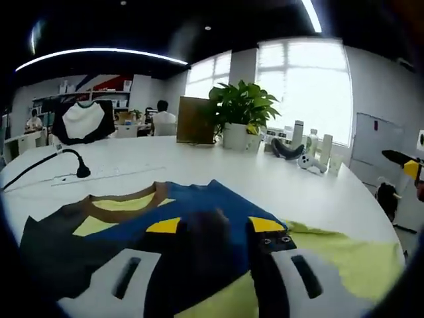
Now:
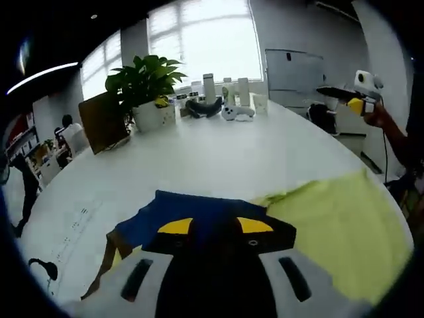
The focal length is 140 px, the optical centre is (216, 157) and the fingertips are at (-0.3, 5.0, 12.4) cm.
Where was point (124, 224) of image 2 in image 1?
[174, 185]
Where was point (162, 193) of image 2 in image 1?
[216, 183]
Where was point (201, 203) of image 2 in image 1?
[239, 199]
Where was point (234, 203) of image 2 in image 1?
[264, 212]
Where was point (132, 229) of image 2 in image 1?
[178, 191]
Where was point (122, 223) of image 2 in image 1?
[173, 183]
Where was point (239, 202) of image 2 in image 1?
[269, 212]
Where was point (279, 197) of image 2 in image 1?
[303, 227]
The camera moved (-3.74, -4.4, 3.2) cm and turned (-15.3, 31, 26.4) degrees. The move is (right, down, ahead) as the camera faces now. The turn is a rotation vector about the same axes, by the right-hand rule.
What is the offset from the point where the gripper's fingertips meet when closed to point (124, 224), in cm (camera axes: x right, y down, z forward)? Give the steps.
Same point in image 1: (174, 185)
Lens distortion: too large to triangulate
Estimated depth ≈ 14.5 cm
Right of the camera ≈ -12.7 cm
Down from the camera ≈ 9.4 cm
Offset = (right, down, depth) − fingertips = (-12.7, 9.4, 14.5) − (-0.3, 5.0, 12.4) = (-12.4, 4.4, 2.1) cm
Between the fingers? no
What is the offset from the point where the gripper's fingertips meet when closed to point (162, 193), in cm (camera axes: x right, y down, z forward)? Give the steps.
Same point in image 1: (216, 183)
Lens distortion: too large to triangulate
Estimated depth ≈ 18.8 cm
Right of the camera ≈ -7.9 cm
Down from the camera ≈ 5.3 cm
Offset = (right, down, depth) − fingertips = (-7.9, 5.3, 18.8) − (-0.3, 5.0, 12.4) = (-7.6, 0.3, 6.4) cm
Between the fingers? no
